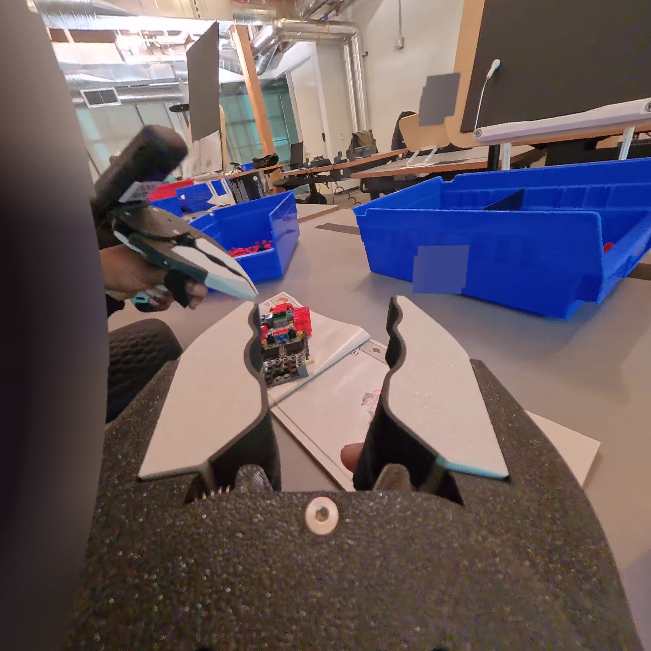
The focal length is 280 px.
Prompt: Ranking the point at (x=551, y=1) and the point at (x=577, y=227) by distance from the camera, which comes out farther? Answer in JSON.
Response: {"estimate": "point at (x=551, y=1)"}

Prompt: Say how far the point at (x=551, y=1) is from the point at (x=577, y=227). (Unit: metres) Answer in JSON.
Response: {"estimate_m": 0.365}

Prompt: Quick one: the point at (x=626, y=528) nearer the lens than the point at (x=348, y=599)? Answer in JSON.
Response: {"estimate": false}

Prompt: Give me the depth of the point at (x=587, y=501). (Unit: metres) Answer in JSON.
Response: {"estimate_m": 0.055}

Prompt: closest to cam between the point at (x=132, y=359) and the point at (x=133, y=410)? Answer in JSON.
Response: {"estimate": "point at (x=133, y=410)"}

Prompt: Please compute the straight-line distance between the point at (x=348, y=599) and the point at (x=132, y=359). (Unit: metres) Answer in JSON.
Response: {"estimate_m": 0.355}

